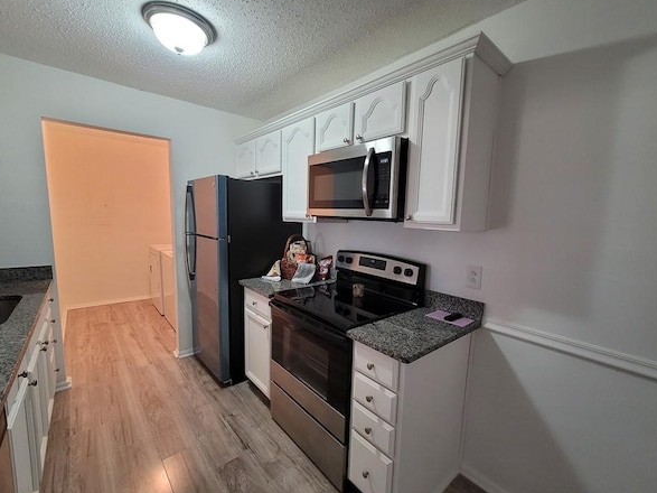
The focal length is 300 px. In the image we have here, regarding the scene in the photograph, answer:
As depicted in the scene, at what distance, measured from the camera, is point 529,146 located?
1.35 metres

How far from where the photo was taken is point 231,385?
2462 mm

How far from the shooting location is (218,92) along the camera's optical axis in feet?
8.29

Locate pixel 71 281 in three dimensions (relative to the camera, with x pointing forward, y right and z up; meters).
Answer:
(4.27, -3.50, -0.49)

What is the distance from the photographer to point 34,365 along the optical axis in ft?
4.77

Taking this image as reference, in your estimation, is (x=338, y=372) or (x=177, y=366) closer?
(x=338, y=372)

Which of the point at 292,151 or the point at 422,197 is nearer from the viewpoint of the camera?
the point at 422,197

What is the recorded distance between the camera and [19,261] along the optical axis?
2180mm

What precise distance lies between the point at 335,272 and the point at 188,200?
1.45 meters

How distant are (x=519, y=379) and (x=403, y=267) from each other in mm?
814

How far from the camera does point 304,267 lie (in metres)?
2.34

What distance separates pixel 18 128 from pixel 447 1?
271cm

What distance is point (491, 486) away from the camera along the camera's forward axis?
1518mm

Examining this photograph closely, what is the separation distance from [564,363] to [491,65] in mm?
1349

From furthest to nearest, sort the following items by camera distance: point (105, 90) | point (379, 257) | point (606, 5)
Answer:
1. point (105, 90)
2. point (379, 257)
3. point (606, 5)

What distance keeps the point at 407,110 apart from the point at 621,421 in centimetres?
159

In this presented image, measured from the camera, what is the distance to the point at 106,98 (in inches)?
94.5

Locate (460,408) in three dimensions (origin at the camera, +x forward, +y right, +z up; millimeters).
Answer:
(1577, 710, -867)

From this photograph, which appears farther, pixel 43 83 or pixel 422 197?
pixel 43 83

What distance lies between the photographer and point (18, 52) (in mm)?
1994

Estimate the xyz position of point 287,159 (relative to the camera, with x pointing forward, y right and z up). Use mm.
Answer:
(2279, -301, 642)

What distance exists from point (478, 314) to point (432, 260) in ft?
1.25

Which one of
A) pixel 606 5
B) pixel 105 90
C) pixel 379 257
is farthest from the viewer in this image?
pixel 105 90
